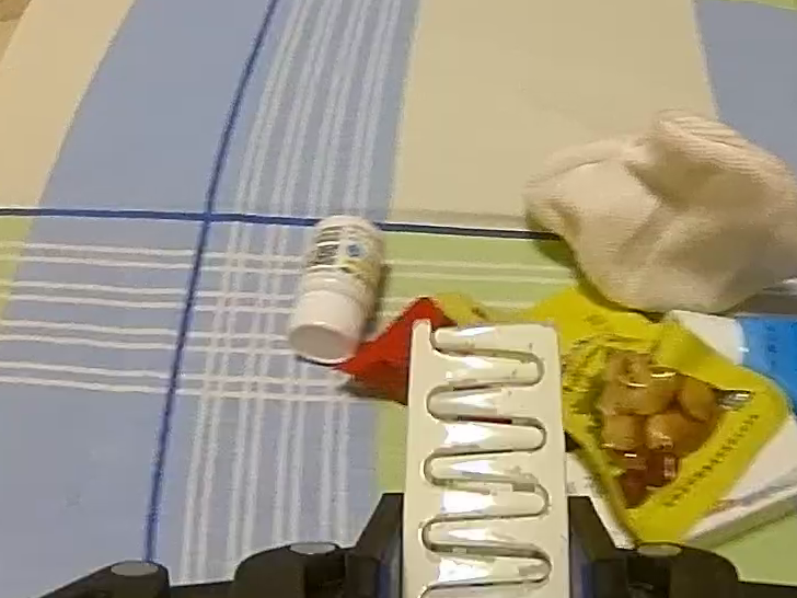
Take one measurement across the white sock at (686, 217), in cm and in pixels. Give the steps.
Actual size ≈ 8.5 cm
Endpoints: (572, 259), (795, 177)
Size in pixels = sqrt((795 - 572)^2 + (259 - 177)^2) = 238 px
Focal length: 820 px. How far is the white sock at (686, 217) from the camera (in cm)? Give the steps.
Distance = focal length * actual size / size in pixels = 820 * 8.5 / 238 = 29.3 cm
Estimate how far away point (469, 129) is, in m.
0.345
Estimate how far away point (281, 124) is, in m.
0.335
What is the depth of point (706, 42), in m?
0.400
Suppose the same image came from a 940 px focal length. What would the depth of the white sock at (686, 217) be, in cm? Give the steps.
Distance = focal length * actual size / size in pixels = 940 * 8.5 / 238 = 33.6 cm
